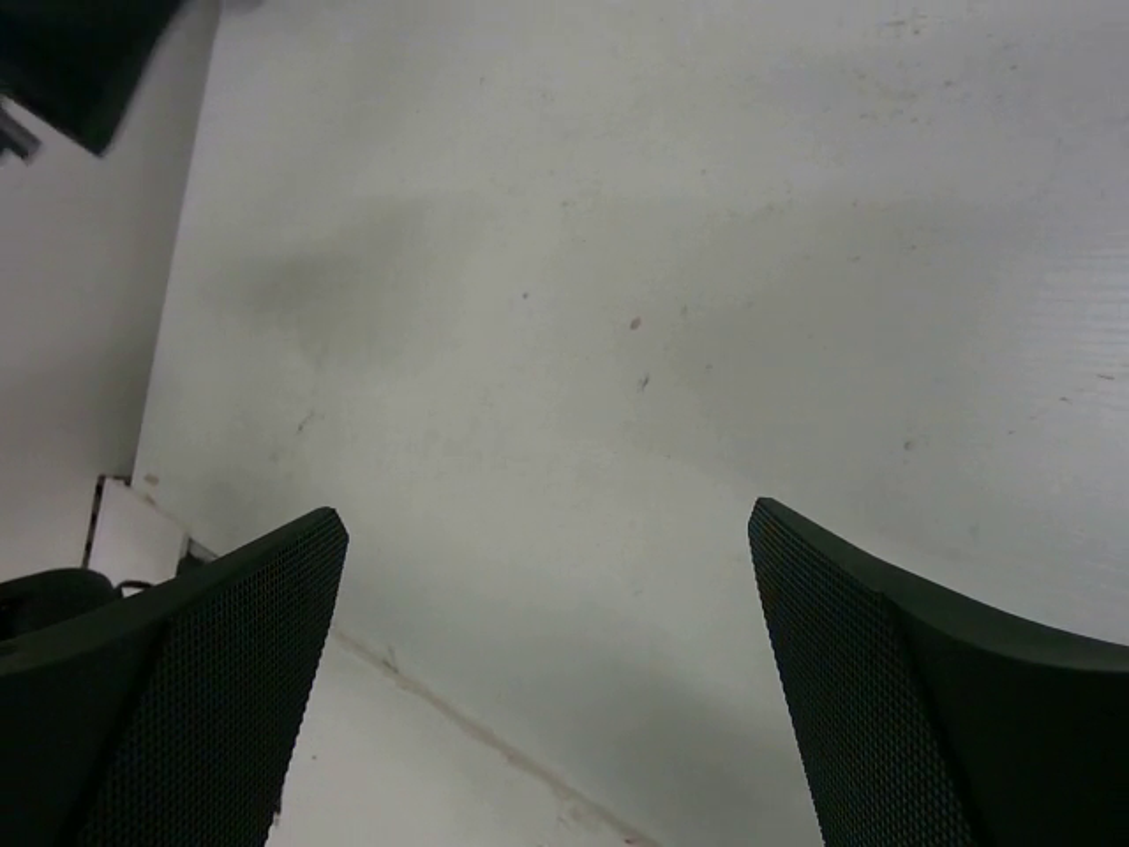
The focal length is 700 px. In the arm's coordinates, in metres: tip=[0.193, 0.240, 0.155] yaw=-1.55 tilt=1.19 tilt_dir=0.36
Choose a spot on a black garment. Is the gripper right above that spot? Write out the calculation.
Black garment: at (73, 53)
Where the gripper would land: (795, 535)
Error right in the picture ≈ -0.184 m
Error up in the picture ≈ 0.179 m
Picture right, in the arm's axes = (cos(yaw), sin(yaw)) = (cos(-1.55), sin(-1.55)) = (0.021, -1.000)
Picture up, in the arm's axes = (-sin(yaw), cos(yaw)) = (1.000, 0.021)
Move = error right × picture right + error up × picture up = -0.184 × (0.021, -1.000) + 0.179 × (1.000, 0.021) = (0.175, 0.188) m
Target = tip + move = (0.193, 0.240) + (0.175, 0.188) = (0.368, 0.428) m
Length of the move = √(0.175² + 0.188²) = 0.257 m
Lined up (within 0.02 m)? 0.257 ≥ 0.02, so no
